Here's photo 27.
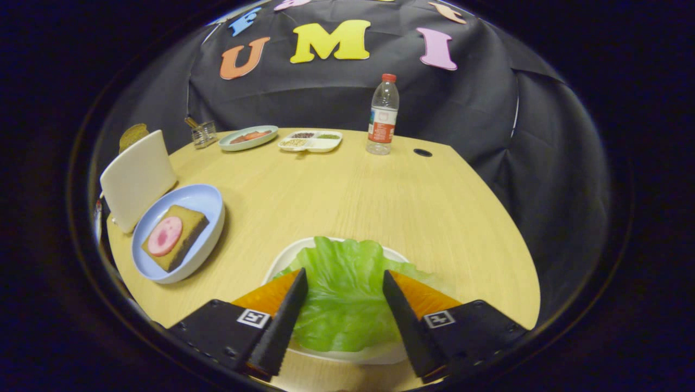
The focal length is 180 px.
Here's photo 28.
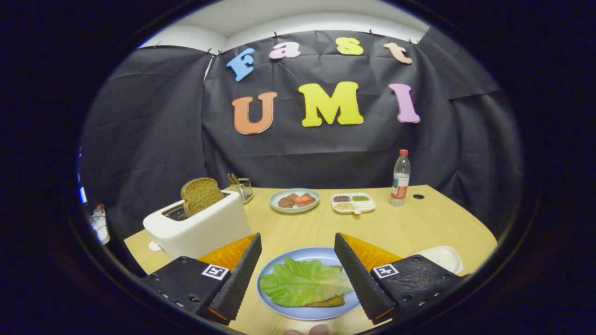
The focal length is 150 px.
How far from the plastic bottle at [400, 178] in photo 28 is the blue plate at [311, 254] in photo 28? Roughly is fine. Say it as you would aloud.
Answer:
four hundred twenty-two millimetres
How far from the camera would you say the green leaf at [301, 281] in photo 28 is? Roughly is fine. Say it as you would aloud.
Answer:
one hundred eighty-nine millimetres
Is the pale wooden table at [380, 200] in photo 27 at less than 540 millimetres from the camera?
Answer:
yes
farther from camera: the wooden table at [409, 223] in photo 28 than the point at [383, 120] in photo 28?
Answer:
no
